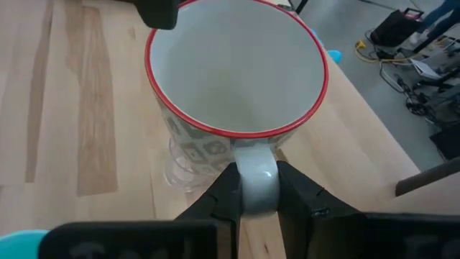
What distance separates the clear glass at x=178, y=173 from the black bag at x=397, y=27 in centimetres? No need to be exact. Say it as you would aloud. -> three hundred thirty-eight centimetres
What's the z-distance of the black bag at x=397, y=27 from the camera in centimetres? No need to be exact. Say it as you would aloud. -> two hundred seventy-two centimetres
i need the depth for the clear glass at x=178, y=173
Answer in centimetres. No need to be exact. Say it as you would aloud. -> thirty-five centimetres
